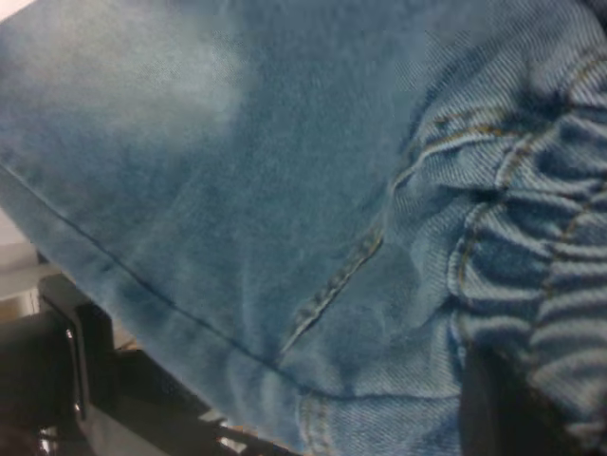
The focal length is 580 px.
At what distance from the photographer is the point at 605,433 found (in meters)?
0.104

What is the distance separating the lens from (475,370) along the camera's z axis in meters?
0.111

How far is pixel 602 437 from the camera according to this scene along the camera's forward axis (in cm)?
10.5

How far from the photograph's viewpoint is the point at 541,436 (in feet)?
0.287
